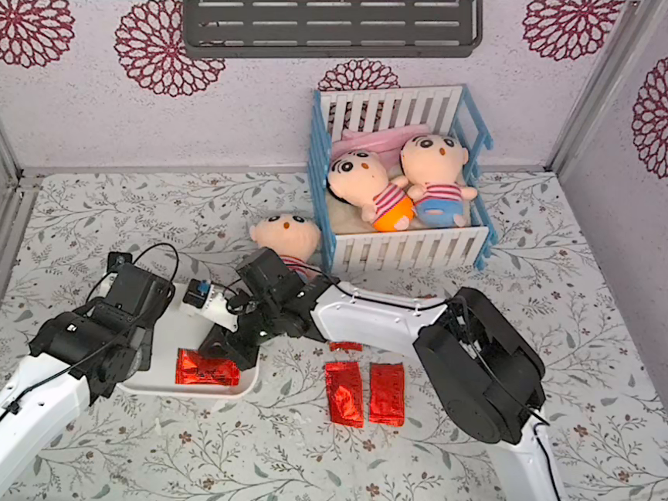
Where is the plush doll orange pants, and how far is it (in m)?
(357, 178), 1.041 m
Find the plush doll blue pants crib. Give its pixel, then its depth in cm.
(436, 162), 102.7 cm
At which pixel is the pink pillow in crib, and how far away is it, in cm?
(385, 143), 113.6 cm
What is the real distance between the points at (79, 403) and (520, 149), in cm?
108.3
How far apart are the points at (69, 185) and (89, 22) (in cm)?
35.7
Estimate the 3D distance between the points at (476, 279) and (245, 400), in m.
0.489
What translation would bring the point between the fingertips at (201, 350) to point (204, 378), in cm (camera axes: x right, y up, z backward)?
0.7, -4.0, 1.8
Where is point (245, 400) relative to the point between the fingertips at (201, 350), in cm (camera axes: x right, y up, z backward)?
7.1, -7.6, 1.2
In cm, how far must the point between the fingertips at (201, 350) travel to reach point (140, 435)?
15.5
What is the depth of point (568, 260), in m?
1.095
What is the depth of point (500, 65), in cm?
110.4
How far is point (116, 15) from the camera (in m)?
1.008
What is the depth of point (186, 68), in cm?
109.8
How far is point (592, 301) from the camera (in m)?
1.036
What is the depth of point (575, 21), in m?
1.035
